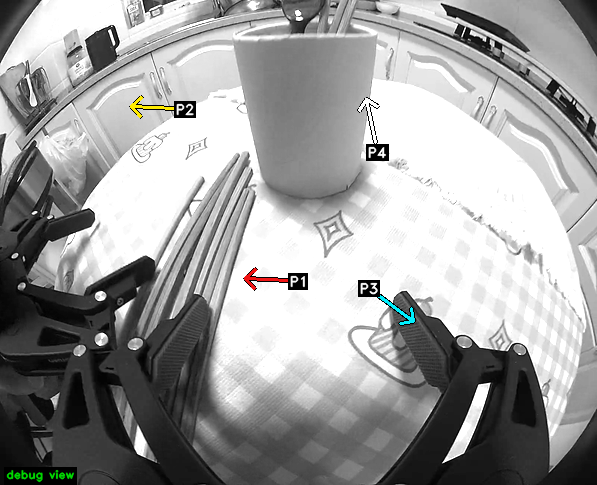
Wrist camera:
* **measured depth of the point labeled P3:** 0.089 meters
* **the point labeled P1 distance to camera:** 0.132 meters
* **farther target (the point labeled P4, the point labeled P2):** The point labeled P2
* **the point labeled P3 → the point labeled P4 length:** 0.121 meters
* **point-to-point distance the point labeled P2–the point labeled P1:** 1.075 meters
